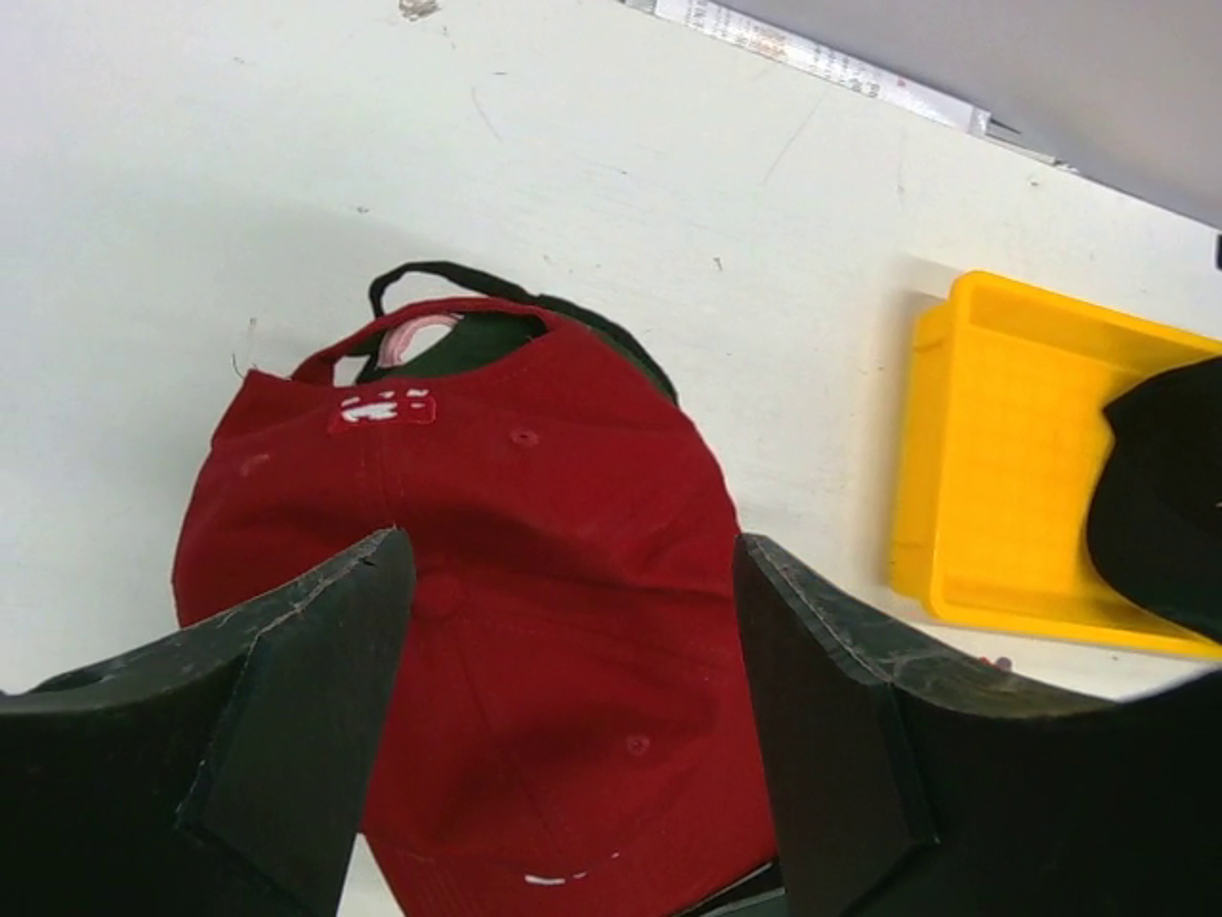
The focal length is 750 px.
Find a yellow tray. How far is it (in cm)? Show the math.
Position in the image: (1016, 371)
Edges: (1051, 637), (1089, 305)
Span in the image = sqrt((1089 - 1051)^2 + (637 - 305)^2) = 334 px
True span ≈ 24.7 cm
Distance = focal length * true span / span in the image = 750 * 24.7 / 334 = 55.5 cm
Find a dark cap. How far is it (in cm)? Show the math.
Position in the image: (1156, 507)
Edges: (1154, 377), (1154, 612)
Span in the image = 612 - 377 = 235 px
True span ≈ 18.8 cm
Distance = focal length * true span / span in the image = 750 * 18.8 / 235 = 60.0 cm
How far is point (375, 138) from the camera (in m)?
0.486
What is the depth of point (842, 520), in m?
0.554
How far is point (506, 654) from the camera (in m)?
0.231
